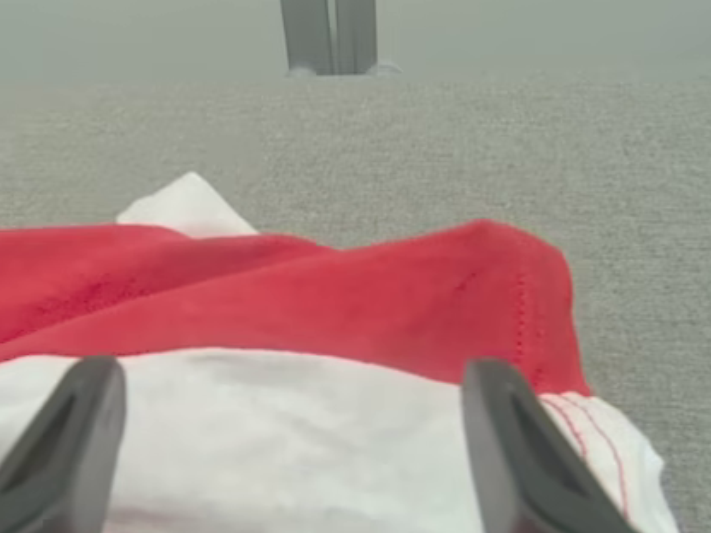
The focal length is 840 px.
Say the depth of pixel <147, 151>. 34.9 centimetres
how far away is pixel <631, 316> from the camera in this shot 25.0 centimetres
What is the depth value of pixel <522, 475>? 9.0 centimetres
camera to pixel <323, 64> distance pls 72.2 centimetres
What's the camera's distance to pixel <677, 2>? 66.3 centimetres
